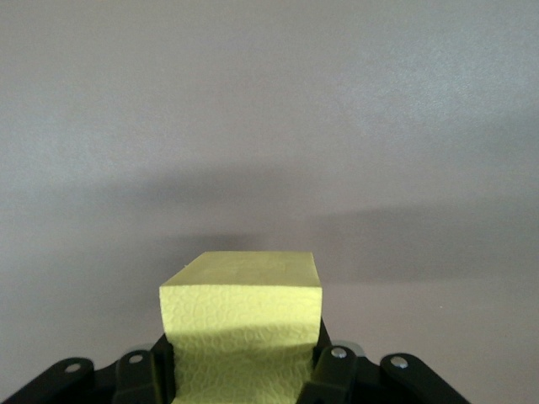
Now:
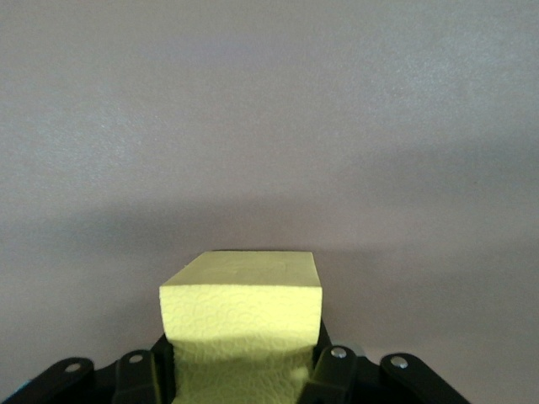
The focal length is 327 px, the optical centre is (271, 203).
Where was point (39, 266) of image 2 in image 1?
[65, 350]
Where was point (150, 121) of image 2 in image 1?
[128, 279]
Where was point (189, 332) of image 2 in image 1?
moved
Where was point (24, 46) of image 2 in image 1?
[57, 233]
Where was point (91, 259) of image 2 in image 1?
[96, 349]
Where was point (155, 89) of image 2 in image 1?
[131, 262]
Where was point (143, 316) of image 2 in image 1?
hidden
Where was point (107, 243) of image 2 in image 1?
[105, 341]
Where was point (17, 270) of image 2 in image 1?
[53, 352]
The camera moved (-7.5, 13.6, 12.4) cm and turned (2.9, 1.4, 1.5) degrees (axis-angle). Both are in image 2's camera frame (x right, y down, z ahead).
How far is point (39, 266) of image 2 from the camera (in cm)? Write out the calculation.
Same point in image 1: (65, 350)
Lens distortion: small
Corrected for the turn = (65, 350) rotated by (-2.9, -1.4, -1.5) degrees = (53, 379)
Parallax in y = 379 - 266 = 113 px
Pixels from centre = 379 - 203 = 176 px
Depth = (focal length × move down - pixels from centre × move ahead) / parallax = (327 × 13.6 - 176 × 12.4) / 113 = (4447.2 - 2182.4) / 113 = 2264.8 / 113 = 20.0 cm
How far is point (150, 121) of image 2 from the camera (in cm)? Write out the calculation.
Same point in image 1: (128, 279)
Lens distortion: small
Corrected for the turn = (128, 279) rotated by (-2.9, -1.4, -1.5) degrees = (119, 302)
Parallax in y = 302 - 121 = 181 px
Pixels from centre = 302 - 203 = 99 px
Depth = (focal length × move down - pixels from centre × move ahead) / parallax = (327 × 13.6 - 99 × 12.4) / 181 = (4447.2 - 1227.6) / 181 = 3219.6 / 181 = 17.8 cm
